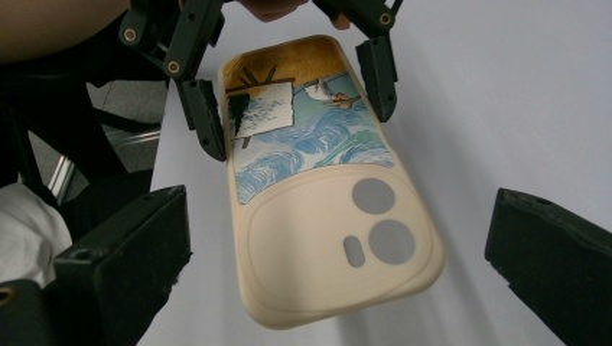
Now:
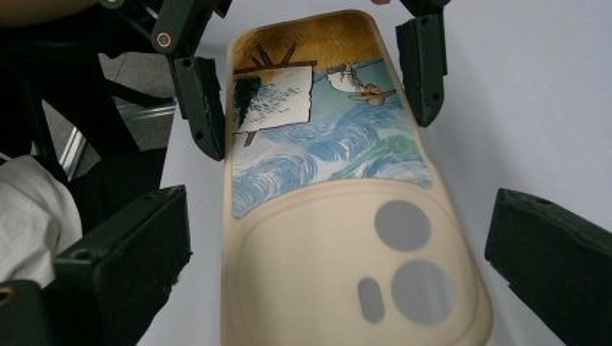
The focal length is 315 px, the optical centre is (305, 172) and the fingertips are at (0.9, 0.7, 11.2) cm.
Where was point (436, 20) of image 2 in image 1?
[384, 41]
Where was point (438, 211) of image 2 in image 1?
[399, 183]
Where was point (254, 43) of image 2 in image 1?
[241, 67]
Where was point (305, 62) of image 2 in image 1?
[285, 79]
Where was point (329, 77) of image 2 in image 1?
[306, 89]
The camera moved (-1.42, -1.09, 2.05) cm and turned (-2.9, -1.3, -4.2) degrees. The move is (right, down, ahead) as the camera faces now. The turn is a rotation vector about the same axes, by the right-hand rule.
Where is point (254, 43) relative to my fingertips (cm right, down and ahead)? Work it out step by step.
In image 1: (241, 67)
Lens distortion: small
Corrected for the turn = (241, 67) rotated by (2.9, 1.3, 4.2) degrees = (256, 45)
Shift in x = 256 − 254 = 2 px, too small to triangulate
Depth by eye ≈ 16.2 cm
Right of the camera = (x − centre x) × depth ÷ focal length = (254 − 305) × 16.2 ÷ 315 = -2.6 cm
Down from the camera = (y − centre y) × depth ÷ focal length = (43 − 172) × 16.2 ÷ 315 = -6.6 cm
Offset = (right, down, depth) − fingertips = (-2.6, -6.6, 16.2) − (0.9, 0.7, 11.2) = (-3.5, -7.3, 5.0) cm
Between the fingers? no
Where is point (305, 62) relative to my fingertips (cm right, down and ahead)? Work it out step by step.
In image 1: (285, 79)
Lens distortion: small
Corrected for the turn = (285, 79) rotated by (2.9, 1.3, 4.2) degrees = (299, 61)
Shift in x = 299 − 305 = -6 px, too small to triangulate
Depth by eye ≈ 15.0 cm
Right of the camera = (x − centre x) × depth ÷ focal length = (305 − 305) × 15.0 ÷ 315 = 0.0 cm
Down from the camera = (y − centre y) × depth ÷ focal length = (62 − 172) × 15.0 ÷ 315 = -5.2 cm
Offset = (right, down, depth) − fingertips = (0.0, -5.2, 15.0) − (0.9, 0.7, 11.2) = (-0.9, -5.9, 3.8) cm
Between the fingers? no
